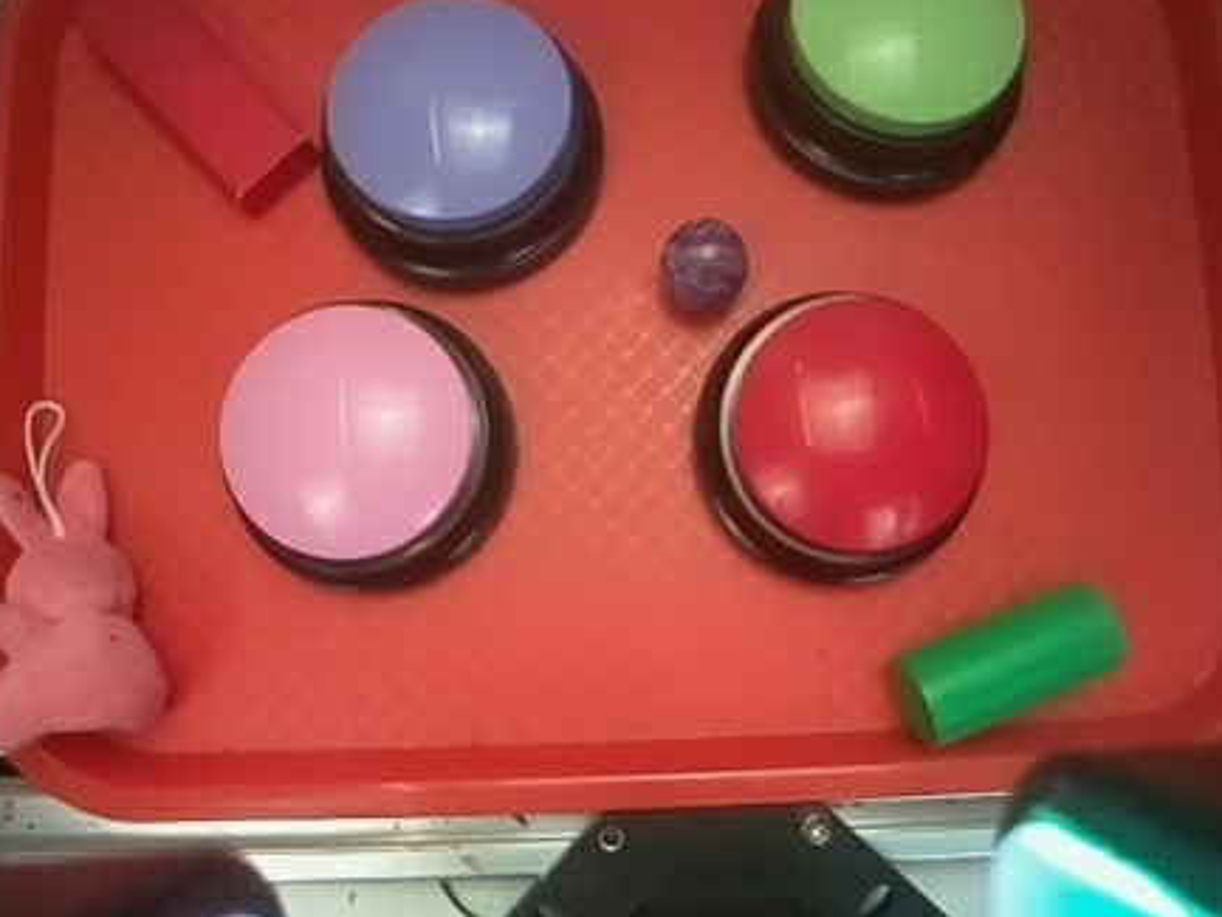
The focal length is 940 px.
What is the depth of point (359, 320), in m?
0.255
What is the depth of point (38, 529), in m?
0.264
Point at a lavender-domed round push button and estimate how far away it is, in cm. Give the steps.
Pixel: (464, 122)
Edge pixels: (325, 139), (596, 139)
Size in pixels = 596 - 325 = 271 px
True size ~ 7.8 cm
Distance = focal length * true size / size in pixels = 940 * 7.8 / 271 = 27.1 cm
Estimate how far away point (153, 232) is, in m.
0.282
